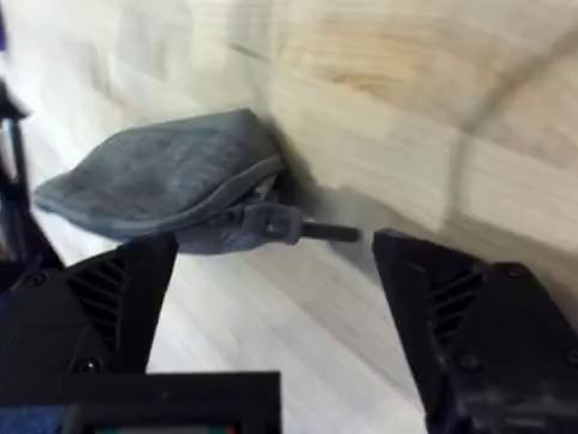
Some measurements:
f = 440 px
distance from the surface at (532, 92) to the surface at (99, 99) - 41 cm
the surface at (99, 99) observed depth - 44 cm
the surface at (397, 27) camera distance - 18 cm
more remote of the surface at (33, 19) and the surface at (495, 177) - the surface at (33, 19)
